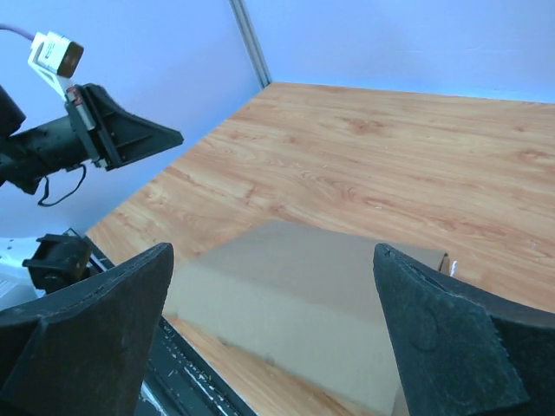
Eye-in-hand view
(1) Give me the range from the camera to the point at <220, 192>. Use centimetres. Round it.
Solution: 74cm
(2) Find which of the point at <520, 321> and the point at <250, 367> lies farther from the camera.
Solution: the point at <250, 367>
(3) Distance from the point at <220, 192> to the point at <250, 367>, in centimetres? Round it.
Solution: 39cm
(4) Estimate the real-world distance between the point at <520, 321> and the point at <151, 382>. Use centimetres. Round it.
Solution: 51cm
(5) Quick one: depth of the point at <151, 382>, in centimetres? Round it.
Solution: 47cm
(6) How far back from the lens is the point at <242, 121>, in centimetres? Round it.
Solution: 95cm
